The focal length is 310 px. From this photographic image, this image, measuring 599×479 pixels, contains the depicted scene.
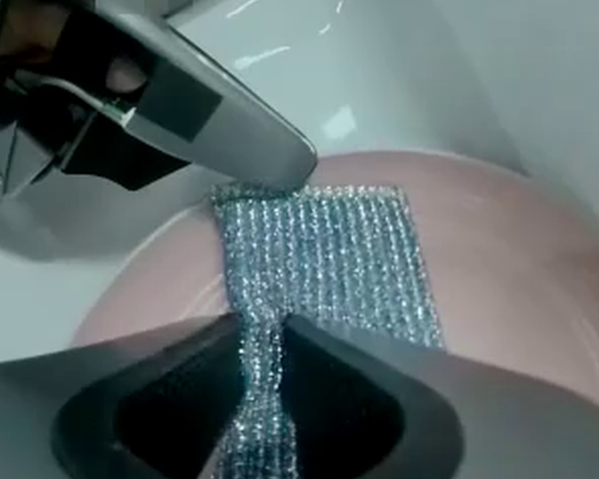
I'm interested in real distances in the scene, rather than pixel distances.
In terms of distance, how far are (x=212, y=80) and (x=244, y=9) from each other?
13.1 centimetres

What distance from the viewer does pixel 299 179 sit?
0.120 meters

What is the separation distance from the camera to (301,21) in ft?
0.563

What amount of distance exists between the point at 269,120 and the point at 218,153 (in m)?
0.022

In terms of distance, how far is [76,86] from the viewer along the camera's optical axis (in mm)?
76

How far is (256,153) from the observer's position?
10.9cm

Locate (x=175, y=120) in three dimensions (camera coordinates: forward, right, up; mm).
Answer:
(89, -40, 38)

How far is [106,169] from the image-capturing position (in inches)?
5.28

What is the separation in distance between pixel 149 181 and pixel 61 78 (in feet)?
0.247

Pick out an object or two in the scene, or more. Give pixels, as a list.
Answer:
- silver mesh scrubber [336,248]

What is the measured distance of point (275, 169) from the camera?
11.6 cm

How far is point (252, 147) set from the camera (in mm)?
106

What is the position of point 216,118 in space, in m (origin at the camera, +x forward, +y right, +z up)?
(0.094, -0.027, 0.040)

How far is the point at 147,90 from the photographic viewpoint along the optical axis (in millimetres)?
80
